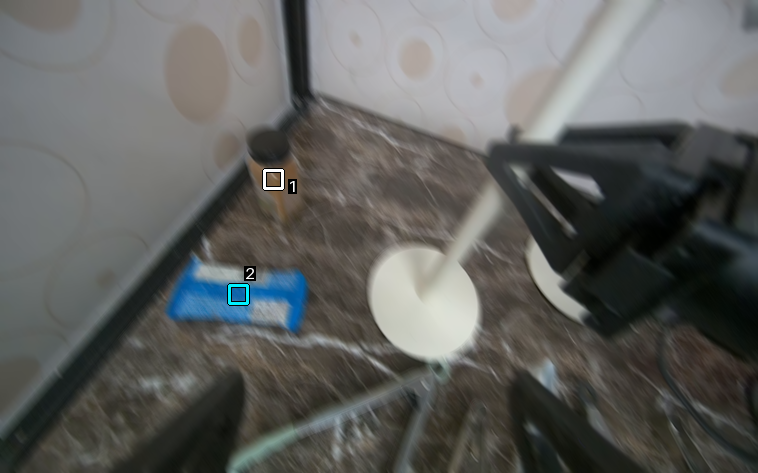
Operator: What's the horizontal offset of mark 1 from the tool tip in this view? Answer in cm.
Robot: That's 11.3 cm left.
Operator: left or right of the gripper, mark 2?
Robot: Mark 2? left.
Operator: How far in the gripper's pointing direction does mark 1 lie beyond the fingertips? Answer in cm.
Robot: Approx. 22.5 cm.
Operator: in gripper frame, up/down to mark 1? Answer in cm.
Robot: Mark 1 is 0.8 cm up.
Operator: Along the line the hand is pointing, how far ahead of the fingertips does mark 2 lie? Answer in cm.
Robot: That'd be 16.4 cm.
